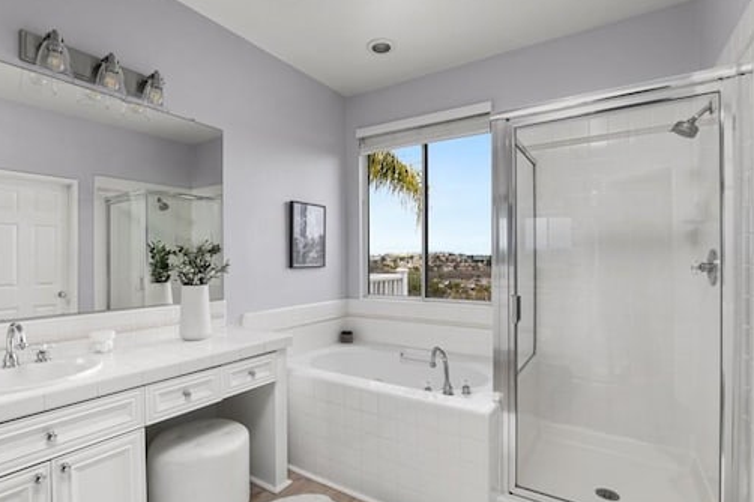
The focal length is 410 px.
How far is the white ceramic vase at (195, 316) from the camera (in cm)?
208.2
